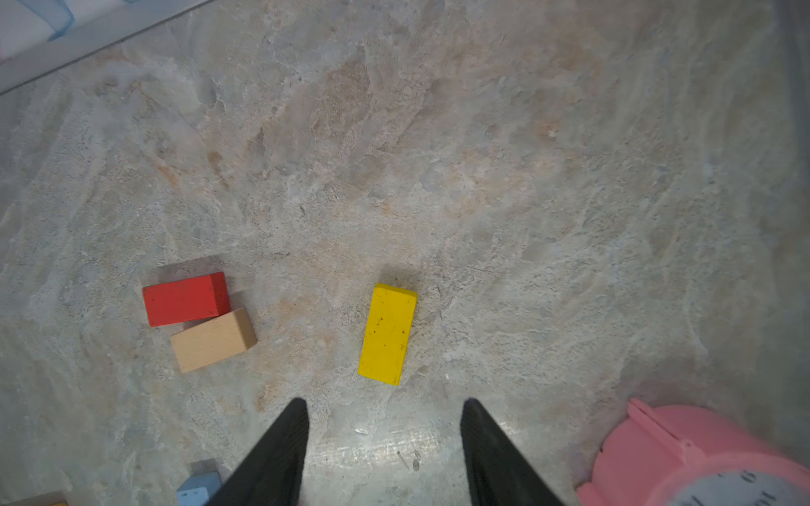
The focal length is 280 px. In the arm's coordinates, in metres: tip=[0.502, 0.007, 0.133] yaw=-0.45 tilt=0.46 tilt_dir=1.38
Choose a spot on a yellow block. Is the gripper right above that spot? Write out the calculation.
Yellow block: pixel (392, 310)
Going straight down, the gripper lands at: (407, 330)
Error right in the image ≈ -0.011 m
Error up in the image ≈ 0.013 m
Image right, in the arm's axes = (cos(yaw), sin(yaw)) = (cos(-0.45), sin(-0.45)) = (0.900, -0.435)
Image up, in the arm's axes = (-sin(yaw), cos(yaw)) = (0.435, 0.900)
Move = error right × image right + error up × image up = -0.011 × (0.900, -0.435) + 0.013 × (0.435, 0.900) = (-0.004, 0.016) m
Target = tip + move = (0.502, 0.007) + (-0.004, 0.016) = (0.498, 0.023) m
Length of the move = √((-0.004)² + 0.016²) = 0.016 m
Lined up (within 0.02 m)? 0.016 < 0.02, so yes
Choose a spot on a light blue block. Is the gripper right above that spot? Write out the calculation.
Light blue block: pixel (203, 482)
Going straight down, the gripper lands at: (407, 330)
Error right in the image ≈ -0.164 m
Error up in the image ≈ -0.126 m
Image right, in the arm's axes = (cos(yaw), sin(yaw)) = (cos(-0.45), sin(-0.45)) = (0.900, -0.435)
Image up, in the arm's axes = (-sin(yaw), cos(yaw)) = (0.435, 0.900)
Move = error right × image right + error up × image up = -0.164 × (0.900, -0.435) + (-0.126) × (0.435, 0.900) = (-0.202, -0.042) m
Target = tip + move = (0.502, 0.007) + (-0.202, -0.042) = (0.300, -0.035) m
Length of the move = √((-0.202)² + (-0.042)²) = 0.206 m
Lined up (within 0.02 m)? 0.206 ≥ 0.02, so no
